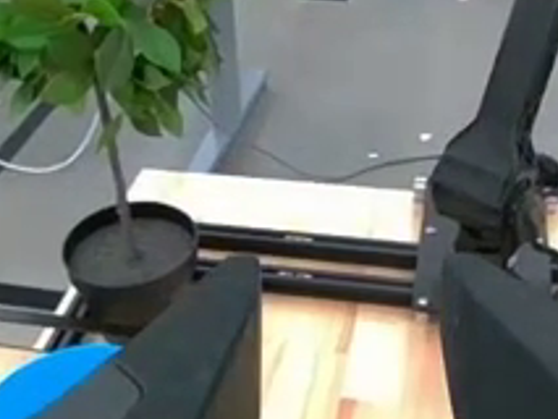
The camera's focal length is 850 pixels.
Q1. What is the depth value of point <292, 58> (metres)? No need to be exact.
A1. 3.1

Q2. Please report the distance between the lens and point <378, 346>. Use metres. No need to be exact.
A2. 0.8

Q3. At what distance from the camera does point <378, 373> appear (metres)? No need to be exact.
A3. 0.8

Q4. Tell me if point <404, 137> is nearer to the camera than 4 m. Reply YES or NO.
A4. YES.

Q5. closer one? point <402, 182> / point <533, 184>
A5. point <533, 184>

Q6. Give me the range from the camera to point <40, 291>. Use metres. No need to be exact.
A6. 2.1

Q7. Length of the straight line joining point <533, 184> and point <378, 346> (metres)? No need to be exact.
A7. 0.2

